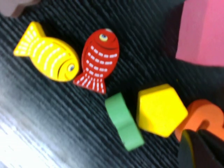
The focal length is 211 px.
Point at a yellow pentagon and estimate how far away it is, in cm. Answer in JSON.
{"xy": [159, 110], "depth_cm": 14.3}
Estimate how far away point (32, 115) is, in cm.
15.7
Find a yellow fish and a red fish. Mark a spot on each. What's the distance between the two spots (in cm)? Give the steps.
Yellow fish: at (47, 56), depth: about 13.5 cm
Red fish: at (97, 61), depth: about 13.8 cm
Offset across the image: about 3.2 cm
Depth offset = 13.8 - 13.5 = 0.3 cm
Distance = sqrt(offset across the image^2 + depth offset^2) = sqrt(3.2^2 + 0.3^2) = 3.2 cm
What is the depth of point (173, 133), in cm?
16.7
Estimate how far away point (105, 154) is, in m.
0.168
